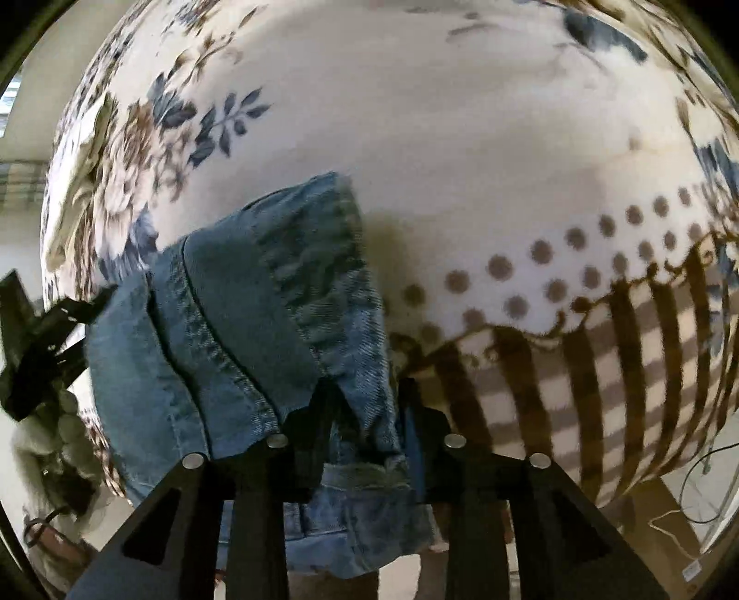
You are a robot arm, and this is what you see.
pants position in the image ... x=259, y=314
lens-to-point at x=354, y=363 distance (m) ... 0.105
